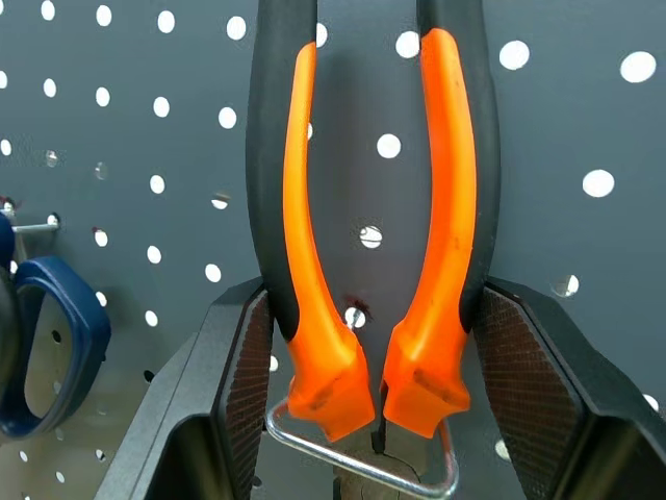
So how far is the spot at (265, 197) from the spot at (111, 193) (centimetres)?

They're about 9.1 centimetres apart.

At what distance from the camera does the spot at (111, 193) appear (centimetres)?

It's roughly 14.6 centimetres from the lens.

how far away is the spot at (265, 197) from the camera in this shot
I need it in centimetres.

Maybe 8.2 centimetres.

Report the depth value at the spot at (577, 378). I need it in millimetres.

The spot at (577, 378) sits about 62 millimetres away.

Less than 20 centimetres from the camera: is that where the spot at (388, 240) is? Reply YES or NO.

YES.

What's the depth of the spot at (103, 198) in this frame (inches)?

It's 5.8 inches away.

